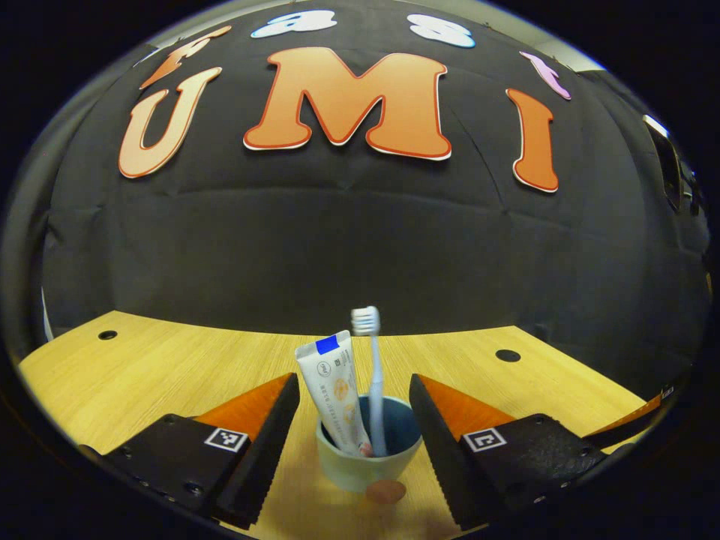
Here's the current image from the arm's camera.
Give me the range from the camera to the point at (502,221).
Estimated at 40.1 cm.
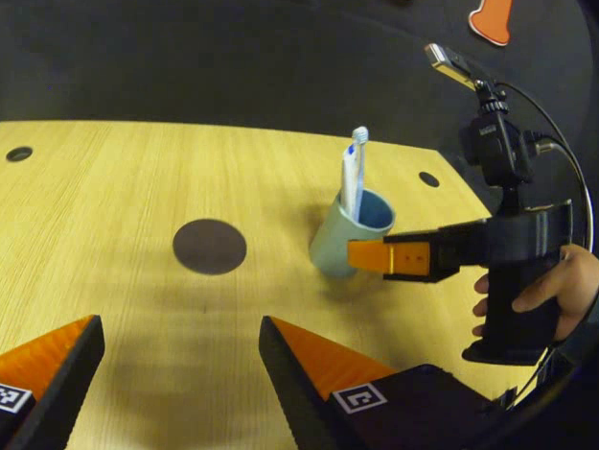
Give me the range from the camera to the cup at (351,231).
Estimated at 30.5 cm.
